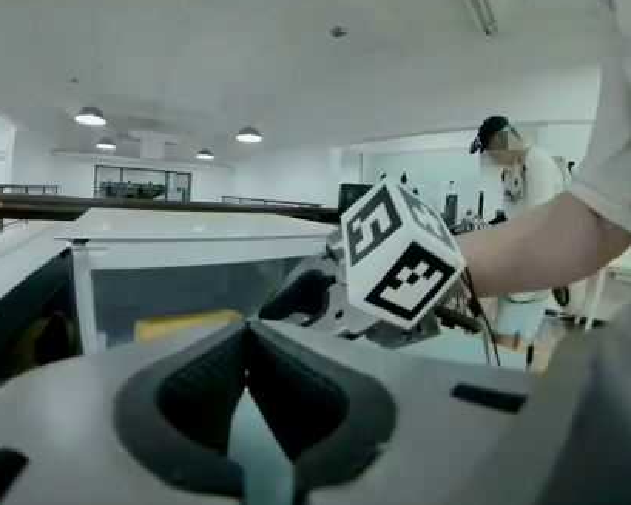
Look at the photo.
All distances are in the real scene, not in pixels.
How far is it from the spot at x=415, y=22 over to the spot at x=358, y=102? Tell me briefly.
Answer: About 1.54 m apart.
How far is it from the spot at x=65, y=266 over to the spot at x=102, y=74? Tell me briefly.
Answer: About 4.92 m apart.
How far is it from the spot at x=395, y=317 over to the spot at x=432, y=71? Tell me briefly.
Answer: About 3.98 m apart.
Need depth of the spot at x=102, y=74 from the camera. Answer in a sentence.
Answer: Its depth is about 2.13 m.
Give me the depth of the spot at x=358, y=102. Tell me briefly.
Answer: Depth: 3.51 m.
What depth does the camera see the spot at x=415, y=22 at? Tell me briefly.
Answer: Approximately 2.26 m.
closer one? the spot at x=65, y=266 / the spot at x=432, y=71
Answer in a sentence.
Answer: The spot at x=65, y=266 is closer.
